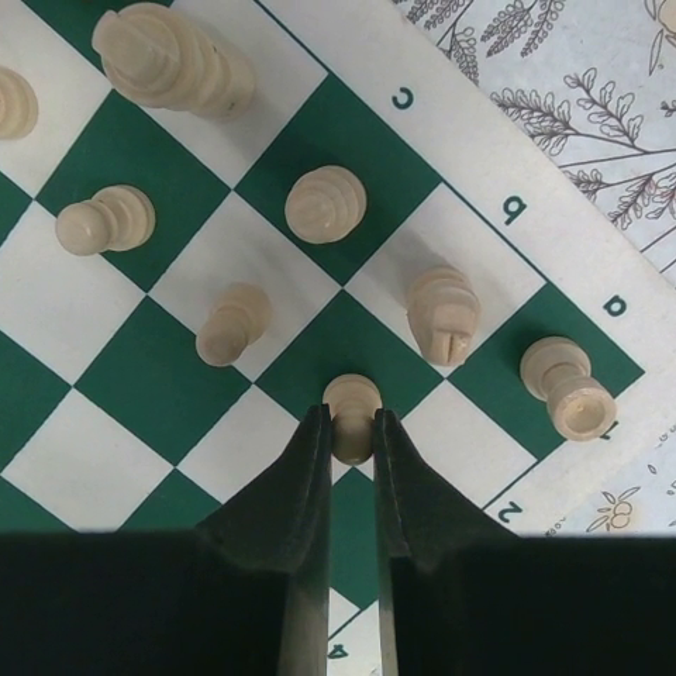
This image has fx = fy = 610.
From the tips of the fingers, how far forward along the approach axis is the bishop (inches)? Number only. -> 0.4
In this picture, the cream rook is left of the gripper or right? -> right
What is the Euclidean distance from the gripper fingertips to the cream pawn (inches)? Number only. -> 0.4
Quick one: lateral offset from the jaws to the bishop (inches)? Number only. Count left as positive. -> 0.2
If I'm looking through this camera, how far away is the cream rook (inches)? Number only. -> 5.3
